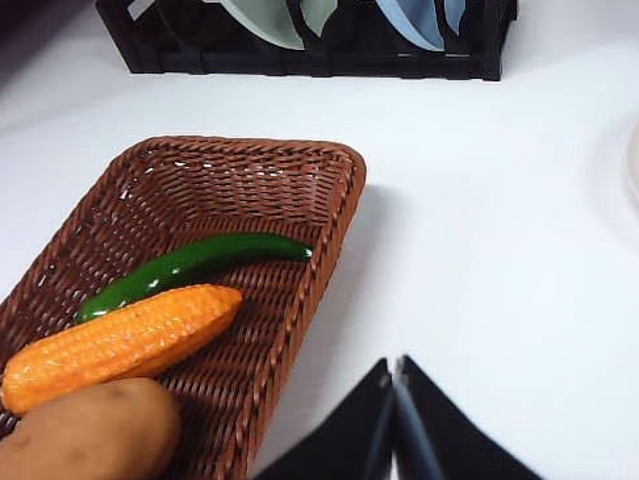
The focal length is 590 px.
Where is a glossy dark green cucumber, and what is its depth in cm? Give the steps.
Location: (189, 270)
Opposite edges: (98, 292), (292, 239)
Size in the image = √((292 − 98)² + (292 − 239)²) = 201 px
Physical size ≈ 12.6 cm
Distance = focal length × physical size ÷ size in the image = 590 × 12.6 ÷ 201 = 37.0 cm
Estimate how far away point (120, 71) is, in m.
0.676
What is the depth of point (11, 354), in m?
0.351
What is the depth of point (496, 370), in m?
0.361
